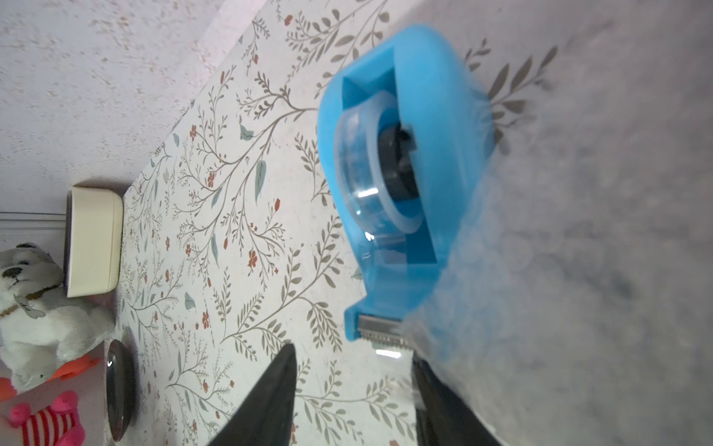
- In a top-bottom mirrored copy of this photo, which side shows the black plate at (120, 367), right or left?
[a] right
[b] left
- b
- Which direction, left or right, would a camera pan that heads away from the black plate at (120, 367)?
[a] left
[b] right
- b
